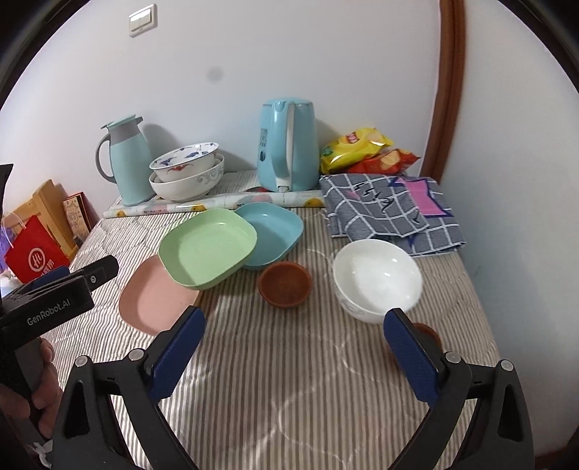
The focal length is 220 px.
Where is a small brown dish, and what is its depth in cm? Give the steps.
Position in the image: (285, 282)
Endpoints: (263, 270), (307, 298)
Apparent size = √((307 − 263)² + (298 − 270)²) = 52 px
Real size ≈ 7.3 cm
Distance = focal length × real size ÷ apparent size = 220 × 7.3 ÷ 52 = 30.9 cm
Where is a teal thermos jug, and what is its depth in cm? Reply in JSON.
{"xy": [126, 163], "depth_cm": 41.6}
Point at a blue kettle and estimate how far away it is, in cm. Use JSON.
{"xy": [285, 145], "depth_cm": 36.0}
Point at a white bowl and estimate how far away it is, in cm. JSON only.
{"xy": [376, 278], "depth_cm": 30.5}
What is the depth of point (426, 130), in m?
0.506
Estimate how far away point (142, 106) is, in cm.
42.1
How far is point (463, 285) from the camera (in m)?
0.315
